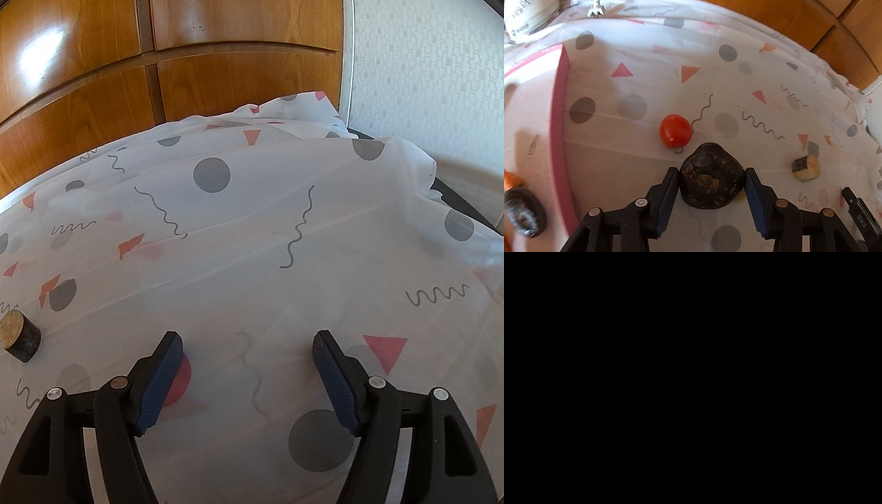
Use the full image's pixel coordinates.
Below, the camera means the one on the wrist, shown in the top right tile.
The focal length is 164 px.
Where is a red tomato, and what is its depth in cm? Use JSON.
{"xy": [675, 130], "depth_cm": 13.4}
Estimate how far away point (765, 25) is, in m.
0.321
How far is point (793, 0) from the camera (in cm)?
25.3
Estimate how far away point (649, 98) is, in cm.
16.1
